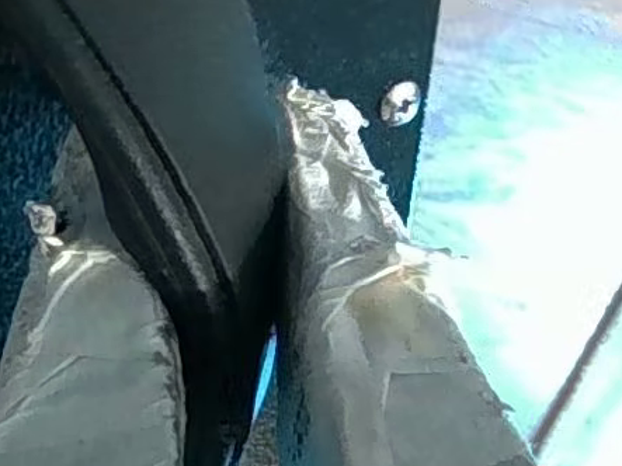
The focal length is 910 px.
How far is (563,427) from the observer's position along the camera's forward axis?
0.958 meters

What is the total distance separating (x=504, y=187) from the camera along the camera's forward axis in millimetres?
660

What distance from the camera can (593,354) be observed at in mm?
905

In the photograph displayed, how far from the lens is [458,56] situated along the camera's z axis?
0.555 metres

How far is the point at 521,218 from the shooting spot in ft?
2.283

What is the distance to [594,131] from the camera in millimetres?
688

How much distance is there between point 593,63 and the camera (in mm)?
642

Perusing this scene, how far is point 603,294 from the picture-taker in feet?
2.761

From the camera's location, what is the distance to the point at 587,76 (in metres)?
0.647
